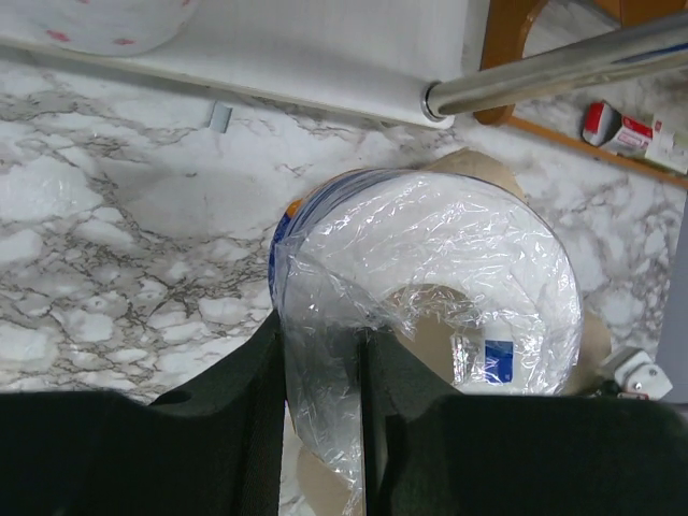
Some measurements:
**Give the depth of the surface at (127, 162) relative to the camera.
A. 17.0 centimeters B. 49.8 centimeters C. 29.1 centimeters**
C

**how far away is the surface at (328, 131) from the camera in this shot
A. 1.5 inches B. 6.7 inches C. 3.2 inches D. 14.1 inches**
D

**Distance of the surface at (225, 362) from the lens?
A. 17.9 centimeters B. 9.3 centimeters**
B

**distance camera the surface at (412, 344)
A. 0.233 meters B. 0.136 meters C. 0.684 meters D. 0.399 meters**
B

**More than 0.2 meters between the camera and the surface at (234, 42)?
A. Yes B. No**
A

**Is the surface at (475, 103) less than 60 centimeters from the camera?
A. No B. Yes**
B

